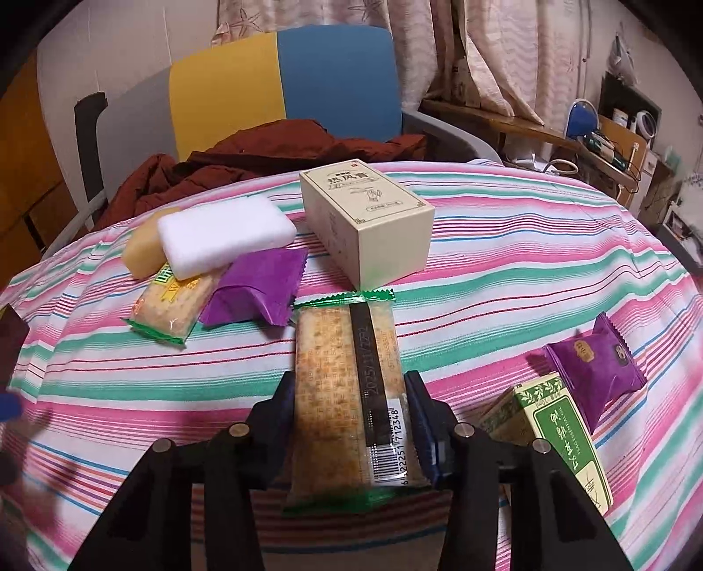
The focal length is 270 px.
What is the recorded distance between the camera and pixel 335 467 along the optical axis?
0.083 m

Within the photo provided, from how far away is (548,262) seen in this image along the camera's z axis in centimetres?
17.7

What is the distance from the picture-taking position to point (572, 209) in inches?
9.67

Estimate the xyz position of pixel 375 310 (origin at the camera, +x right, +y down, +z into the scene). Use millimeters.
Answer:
(13, 1, 134)

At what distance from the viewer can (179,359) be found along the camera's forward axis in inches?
5.40

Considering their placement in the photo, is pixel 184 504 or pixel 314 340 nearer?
pixel 184 504

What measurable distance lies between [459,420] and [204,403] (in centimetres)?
12.6

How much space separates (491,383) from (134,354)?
218 mm

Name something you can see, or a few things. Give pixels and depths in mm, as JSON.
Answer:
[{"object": "yellow sponge", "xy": [143, 248], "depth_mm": 169}, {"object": "green box", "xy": [558, 435], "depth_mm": 66}, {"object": "chair", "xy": [281, 88], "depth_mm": 602}, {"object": "dark red jacket", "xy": [264, 154], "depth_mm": 379}, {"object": "cracker packet", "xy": [347, 387], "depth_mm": 104}, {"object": "striped cloth", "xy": [505, 281], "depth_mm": 164}]

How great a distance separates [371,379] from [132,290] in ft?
0.709

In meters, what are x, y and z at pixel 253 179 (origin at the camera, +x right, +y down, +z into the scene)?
(-0.124, -0.165, 0.306)

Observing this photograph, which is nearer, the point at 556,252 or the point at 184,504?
the point at 184,504

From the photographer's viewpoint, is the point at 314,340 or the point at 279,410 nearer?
the point at 279,410

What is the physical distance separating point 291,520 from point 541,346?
158 millimetres

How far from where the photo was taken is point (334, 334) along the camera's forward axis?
0.123 metres

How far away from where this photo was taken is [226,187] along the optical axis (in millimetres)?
299

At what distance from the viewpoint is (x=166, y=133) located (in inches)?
23.39

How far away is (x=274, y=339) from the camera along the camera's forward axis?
147 mm
